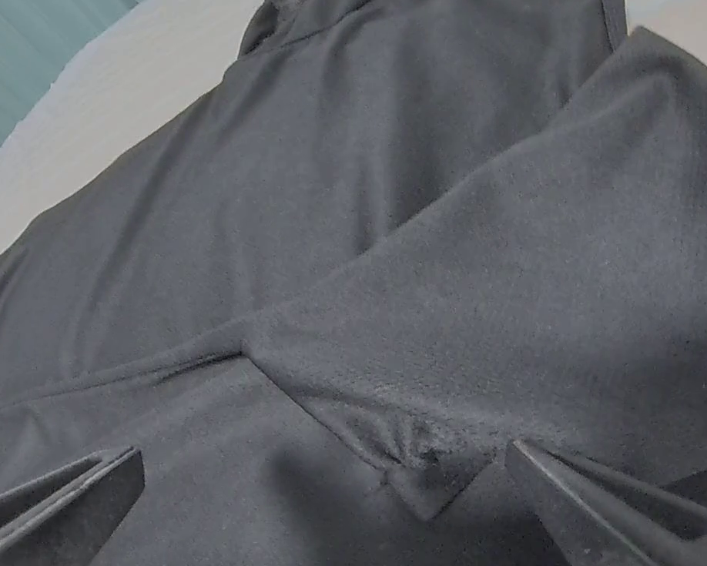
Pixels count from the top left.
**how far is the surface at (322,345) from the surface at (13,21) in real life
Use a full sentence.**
The estimated distance from the surface at (322,345) to the surface at (13,21) is 206.7 centimeters.

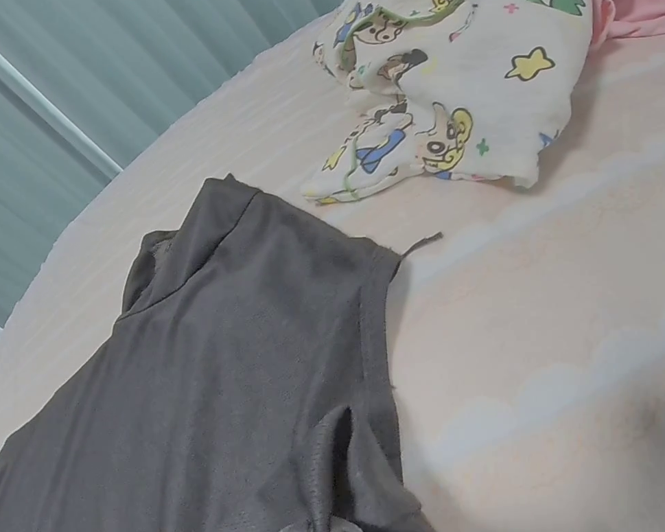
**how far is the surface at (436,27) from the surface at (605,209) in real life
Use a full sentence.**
The estimated distance from the surface at (436,27) to the surface at (605,209) is 17.9 centimeters.

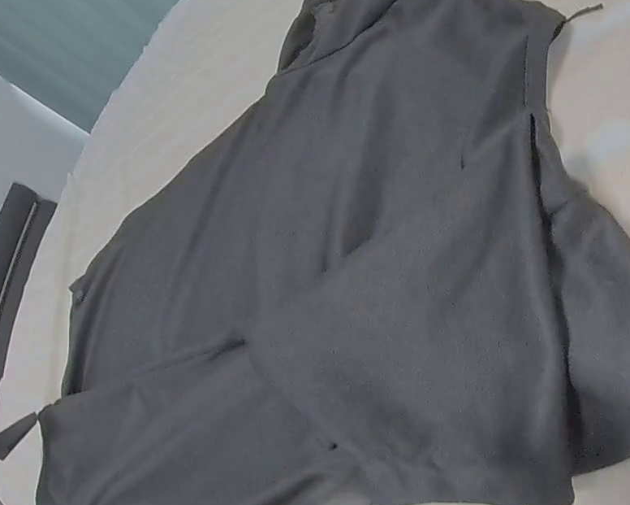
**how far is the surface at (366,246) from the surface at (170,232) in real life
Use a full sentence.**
The estimated distance from the surface at (366,246) to the surface at (170,232) is 26.6 centimeters.

